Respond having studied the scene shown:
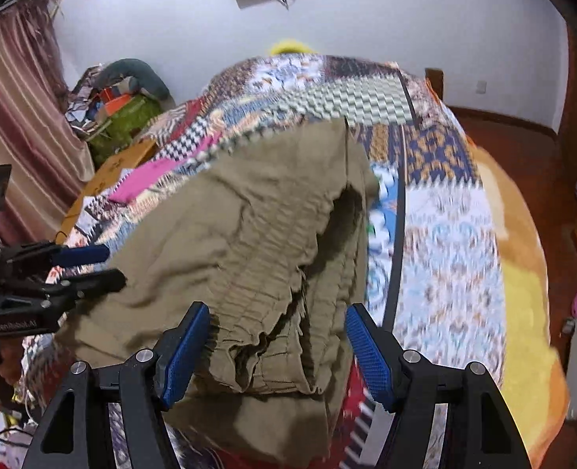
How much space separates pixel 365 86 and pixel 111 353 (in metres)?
0.566

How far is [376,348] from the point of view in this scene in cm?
7.7

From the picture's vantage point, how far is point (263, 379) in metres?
0.097

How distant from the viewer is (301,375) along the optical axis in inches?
3.78

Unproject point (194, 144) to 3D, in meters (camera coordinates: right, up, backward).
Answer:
(-0.212, 0.210, -0.505)

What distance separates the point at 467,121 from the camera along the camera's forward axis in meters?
1.209

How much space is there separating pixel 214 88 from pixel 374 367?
0.770 meters

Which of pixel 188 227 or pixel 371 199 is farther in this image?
pixel 371 199

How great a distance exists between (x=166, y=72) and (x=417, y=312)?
187.9 centimetres

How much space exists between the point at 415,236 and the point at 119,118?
5.513 ft

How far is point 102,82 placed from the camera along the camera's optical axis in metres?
1.096

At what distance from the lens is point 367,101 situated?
1.303 feet

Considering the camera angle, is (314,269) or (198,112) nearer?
(314,269)

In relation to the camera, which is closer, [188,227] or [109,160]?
[188,227]

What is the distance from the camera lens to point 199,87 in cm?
138.2

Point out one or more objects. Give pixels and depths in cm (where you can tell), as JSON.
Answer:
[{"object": "gathered waistband", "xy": [268, 302], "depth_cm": 12.3}, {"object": "striped curtain", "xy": [15, 124]}]

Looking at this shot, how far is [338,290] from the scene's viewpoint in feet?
0.460

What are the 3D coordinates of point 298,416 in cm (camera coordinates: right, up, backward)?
(0.6, -8.3, -8.9)
